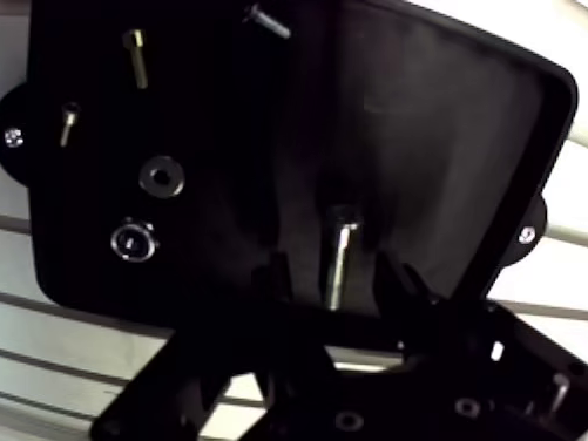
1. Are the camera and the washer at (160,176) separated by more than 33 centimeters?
nope
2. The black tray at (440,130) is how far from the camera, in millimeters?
164 millimeters
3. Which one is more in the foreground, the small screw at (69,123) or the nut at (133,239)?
the small screw
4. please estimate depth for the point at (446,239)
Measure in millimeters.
191 millimeters
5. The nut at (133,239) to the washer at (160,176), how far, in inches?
1.2 inches
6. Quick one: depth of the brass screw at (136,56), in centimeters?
13.8 centimeters
